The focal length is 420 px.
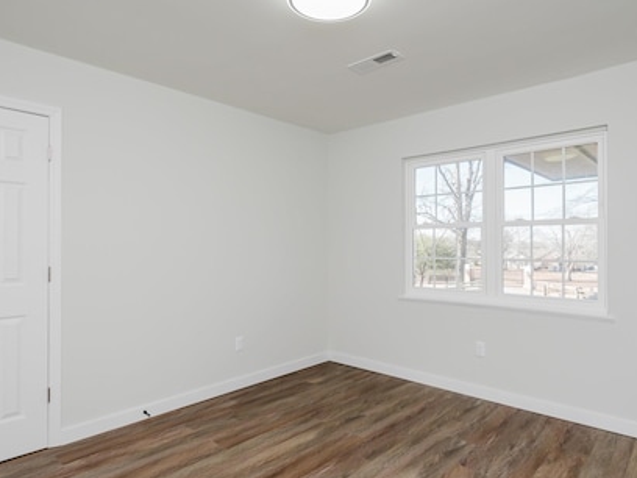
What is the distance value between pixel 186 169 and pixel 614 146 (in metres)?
3.31

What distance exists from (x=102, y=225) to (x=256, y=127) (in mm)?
1777

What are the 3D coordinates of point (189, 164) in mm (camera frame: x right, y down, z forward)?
(-1099, -624, 3687)

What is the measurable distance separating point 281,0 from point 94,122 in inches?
67.4

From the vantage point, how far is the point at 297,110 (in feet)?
13.5

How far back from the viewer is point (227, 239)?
3970mm

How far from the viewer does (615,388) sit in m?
2.98

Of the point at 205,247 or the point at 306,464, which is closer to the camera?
the point at 306,464

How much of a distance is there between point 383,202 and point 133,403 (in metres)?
2.98

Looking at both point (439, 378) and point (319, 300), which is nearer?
point (439, 378)

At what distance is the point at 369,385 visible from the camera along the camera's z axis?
403cm

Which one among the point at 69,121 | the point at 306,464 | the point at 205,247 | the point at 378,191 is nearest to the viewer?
the point at 306,464

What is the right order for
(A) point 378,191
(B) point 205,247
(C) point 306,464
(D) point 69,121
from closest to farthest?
(C) point 306,464
(D) point 69,121
(B) point 205,247
(A) point 378,191

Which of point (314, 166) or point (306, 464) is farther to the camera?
point (314, 166)

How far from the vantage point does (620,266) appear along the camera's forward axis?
302 centimetres

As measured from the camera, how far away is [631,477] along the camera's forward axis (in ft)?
7.76

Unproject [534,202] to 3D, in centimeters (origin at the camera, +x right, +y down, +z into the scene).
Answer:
(182, -30, 358)

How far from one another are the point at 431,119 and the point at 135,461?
3.71 metres

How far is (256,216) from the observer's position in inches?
167

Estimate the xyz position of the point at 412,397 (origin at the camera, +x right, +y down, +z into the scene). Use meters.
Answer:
(0.84, 1.42, 3.69)

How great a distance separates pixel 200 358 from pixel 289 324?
1101 mm

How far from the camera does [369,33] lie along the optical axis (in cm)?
262

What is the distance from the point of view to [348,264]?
4.78 m
